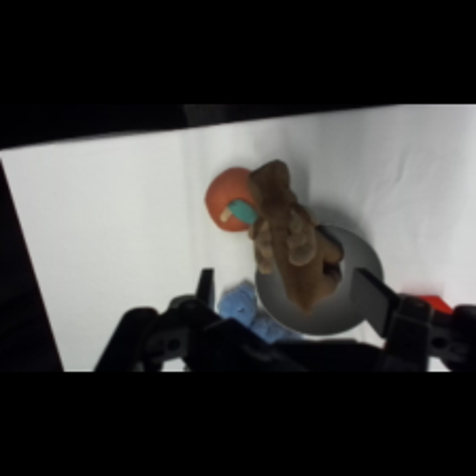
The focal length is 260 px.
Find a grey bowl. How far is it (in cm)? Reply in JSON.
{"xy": [362, 256], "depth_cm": 36.5}
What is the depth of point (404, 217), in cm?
37.4
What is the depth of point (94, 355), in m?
0.579
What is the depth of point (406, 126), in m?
0.344
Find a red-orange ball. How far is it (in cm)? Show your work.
Pixel: (226, 194)
Edges: (230, 168), (230, 230)
Span in the image = 230 − 168 = 62 px
Real span ≈ 8.7 cm
Depth = focal length × real span ÷ span in the image = 260 × 8.7 ÷ 62 = 36.5 cm
